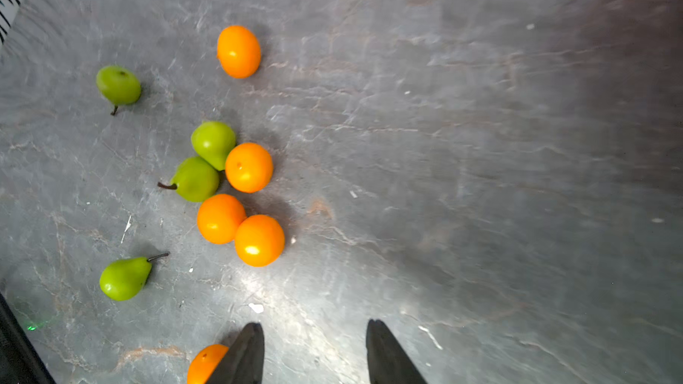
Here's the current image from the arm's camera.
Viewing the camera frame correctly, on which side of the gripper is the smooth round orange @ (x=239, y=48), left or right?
left
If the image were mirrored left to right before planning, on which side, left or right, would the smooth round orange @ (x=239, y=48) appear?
right
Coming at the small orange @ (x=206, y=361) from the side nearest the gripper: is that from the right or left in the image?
right
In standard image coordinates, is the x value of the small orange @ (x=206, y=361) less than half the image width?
yes
